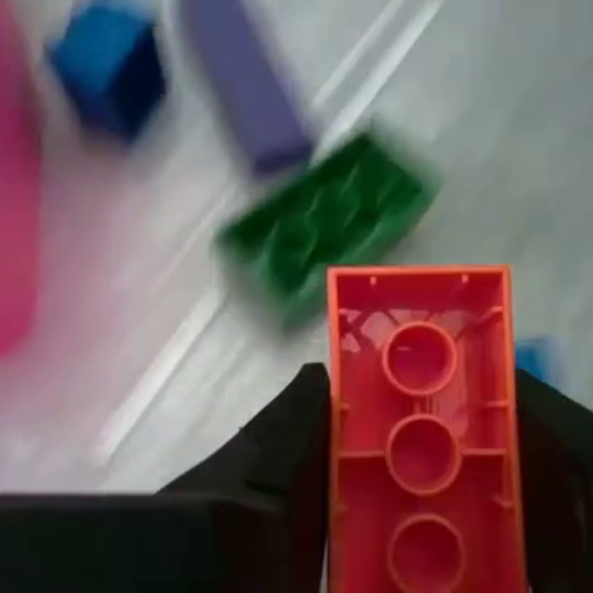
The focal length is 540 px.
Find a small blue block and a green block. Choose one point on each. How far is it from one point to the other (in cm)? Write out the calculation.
Small blue block: pixel (104, 55), depth ≈ 15.3 cm
Green block: pixel (335, 219), depth ≈ 15.8 cm
Difference in the image plane ≈ 8.2 cm
Depth difference = 15.8 − 15.3 = 0.5 cm
Straight-line distance = √(difference in the image plane² + depth difference²) = √(8.2² + 0.5²) = 8.2 cm
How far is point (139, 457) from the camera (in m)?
0.149
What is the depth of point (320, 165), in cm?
16.1
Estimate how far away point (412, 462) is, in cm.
9.1
